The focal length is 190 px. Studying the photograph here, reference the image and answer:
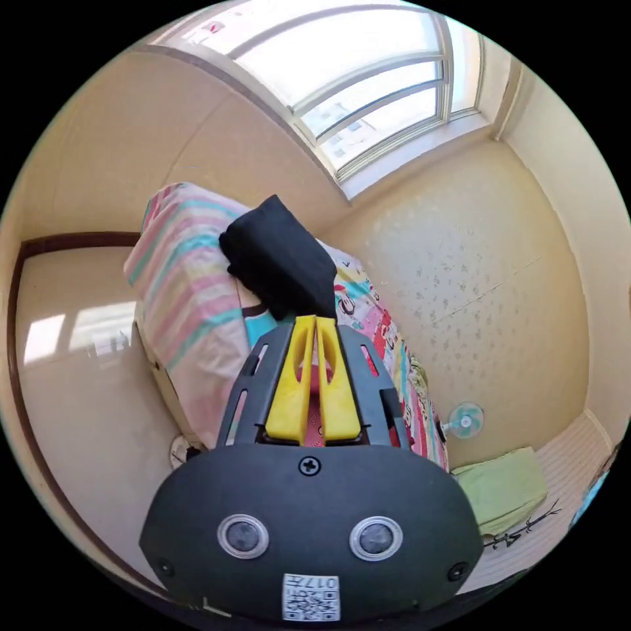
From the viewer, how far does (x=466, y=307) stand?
1.390 m

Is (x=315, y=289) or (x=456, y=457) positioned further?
(x=456, y=457)

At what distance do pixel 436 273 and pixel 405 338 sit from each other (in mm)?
680

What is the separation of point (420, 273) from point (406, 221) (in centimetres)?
51.5

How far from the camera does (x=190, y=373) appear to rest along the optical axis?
0.300m

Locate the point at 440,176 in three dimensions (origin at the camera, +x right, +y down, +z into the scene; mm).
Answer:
(1175, -1393, 1215)

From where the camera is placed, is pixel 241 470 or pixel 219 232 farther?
pixel 219 232

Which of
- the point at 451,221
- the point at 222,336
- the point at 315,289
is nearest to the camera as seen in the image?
the point at 222,336

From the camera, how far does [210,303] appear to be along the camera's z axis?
0.278 metres

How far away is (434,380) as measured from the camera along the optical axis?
162.2 cm

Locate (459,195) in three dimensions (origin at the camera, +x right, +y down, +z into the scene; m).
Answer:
(1.326, -1.181, 1.188)

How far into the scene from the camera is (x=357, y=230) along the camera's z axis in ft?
5.481

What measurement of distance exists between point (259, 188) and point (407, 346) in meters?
1.766

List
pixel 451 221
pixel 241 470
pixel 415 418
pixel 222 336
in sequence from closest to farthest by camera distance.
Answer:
pixel 241 470 → pixel 222 336 → pixel 415 418 → pixel 451 221

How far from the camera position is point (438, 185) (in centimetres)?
125.2

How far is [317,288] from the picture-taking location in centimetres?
39.9

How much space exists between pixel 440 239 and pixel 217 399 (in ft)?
6.275

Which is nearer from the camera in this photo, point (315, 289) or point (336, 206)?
point (315, 289)

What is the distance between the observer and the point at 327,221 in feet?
5.222

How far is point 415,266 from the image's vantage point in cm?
152.7

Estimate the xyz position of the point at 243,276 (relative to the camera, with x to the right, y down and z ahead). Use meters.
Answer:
(-0.137, -0.083, 0.321)

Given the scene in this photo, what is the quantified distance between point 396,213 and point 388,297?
0.813 m

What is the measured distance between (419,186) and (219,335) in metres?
2.031
